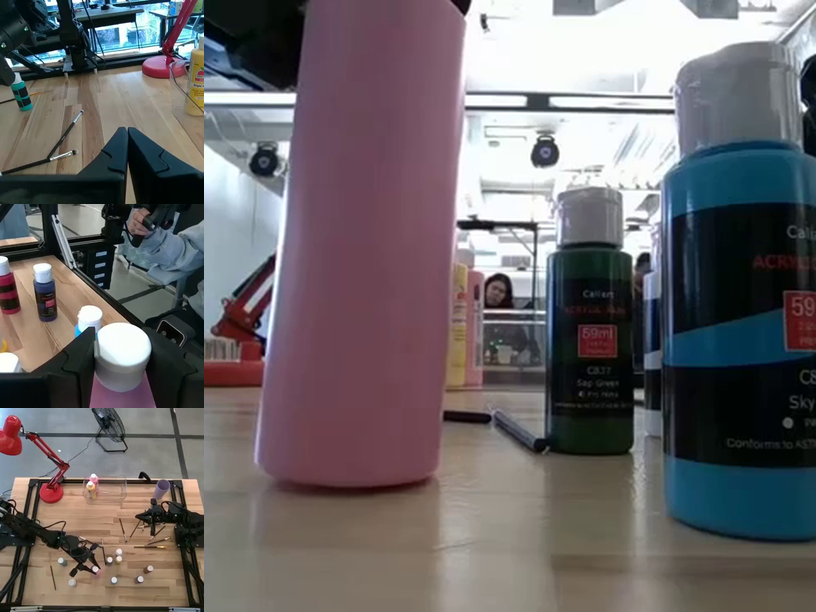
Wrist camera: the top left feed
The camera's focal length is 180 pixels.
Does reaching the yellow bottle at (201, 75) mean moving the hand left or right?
right

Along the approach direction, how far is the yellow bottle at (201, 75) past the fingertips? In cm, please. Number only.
25.2

